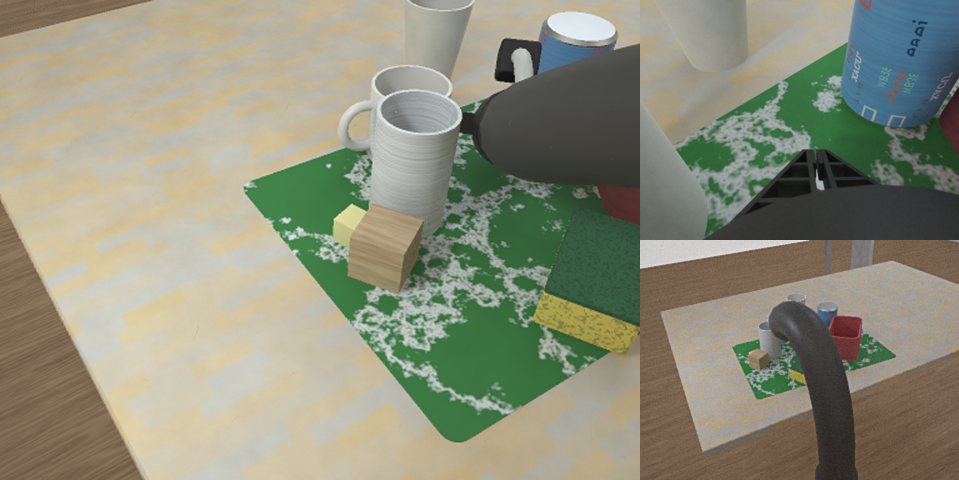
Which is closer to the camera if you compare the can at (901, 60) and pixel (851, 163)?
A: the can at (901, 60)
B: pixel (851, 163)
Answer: A: the can at (901, 60)
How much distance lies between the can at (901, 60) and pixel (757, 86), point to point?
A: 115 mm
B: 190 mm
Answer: A: 115 mm
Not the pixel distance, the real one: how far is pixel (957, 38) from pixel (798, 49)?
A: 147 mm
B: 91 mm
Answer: A: 147 mm
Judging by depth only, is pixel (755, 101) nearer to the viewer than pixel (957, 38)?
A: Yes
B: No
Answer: B: No
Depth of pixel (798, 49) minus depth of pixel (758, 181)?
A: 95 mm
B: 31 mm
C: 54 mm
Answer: A: 95 mm
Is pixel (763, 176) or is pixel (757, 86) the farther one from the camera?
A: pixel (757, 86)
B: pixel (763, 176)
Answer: A: pixel (757, 86)
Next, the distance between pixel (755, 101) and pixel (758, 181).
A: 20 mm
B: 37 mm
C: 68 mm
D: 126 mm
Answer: C: 68 mm
